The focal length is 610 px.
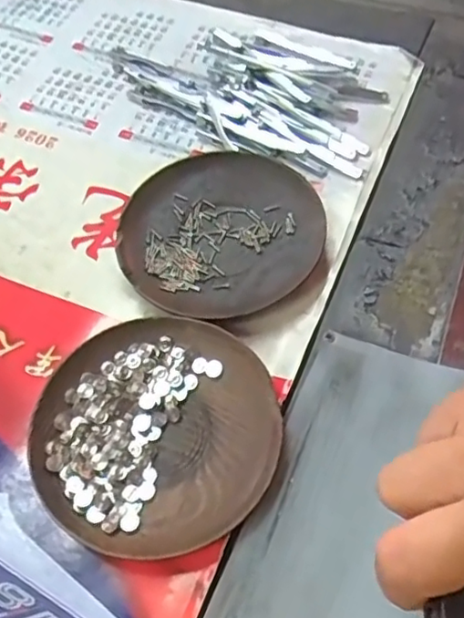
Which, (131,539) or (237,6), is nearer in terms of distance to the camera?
(131,539)

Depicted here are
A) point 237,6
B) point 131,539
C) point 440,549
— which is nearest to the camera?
point 440,549

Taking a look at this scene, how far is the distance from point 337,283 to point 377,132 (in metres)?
0.121

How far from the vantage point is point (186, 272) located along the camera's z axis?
1.130 ft

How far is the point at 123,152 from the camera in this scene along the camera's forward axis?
40.9 cm

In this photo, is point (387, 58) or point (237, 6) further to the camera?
point (237, 6)

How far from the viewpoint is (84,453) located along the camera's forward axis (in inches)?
11.33

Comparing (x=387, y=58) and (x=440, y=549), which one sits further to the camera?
(x=387, y=58)

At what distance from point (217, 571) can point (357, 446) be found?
0.084 meters

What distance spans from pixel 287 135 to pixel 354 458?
0.706 ft

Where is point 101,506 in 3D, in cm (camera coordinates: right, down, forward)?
(-5.8, 8.8, 27.5)

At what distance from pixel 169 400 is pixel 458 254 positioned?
0.182 m

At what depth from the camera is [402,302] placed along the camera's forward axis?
0.337m

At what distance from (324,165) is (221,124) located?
0.075 meters

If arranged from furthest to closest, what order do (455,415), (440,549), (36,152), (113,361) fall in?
(36,152), (113,361), (455,415), (440,549)

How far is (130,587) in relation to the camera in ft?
0.877

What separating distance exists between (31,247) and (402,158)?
240 mm

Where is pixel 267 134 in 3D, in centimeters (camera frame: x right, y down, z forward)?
(2.3, -11.3, 39.5)

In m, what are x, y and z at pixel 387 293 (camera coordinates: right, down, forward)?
(0.086, -0.008, 0.339)

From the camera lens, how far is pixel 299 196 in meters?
0.359

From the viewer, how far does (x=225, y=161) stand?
1.241 ft

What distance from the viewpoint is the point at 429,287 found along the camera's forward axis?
34.0cm

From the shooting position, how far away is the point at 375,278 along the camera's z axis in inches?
13.54
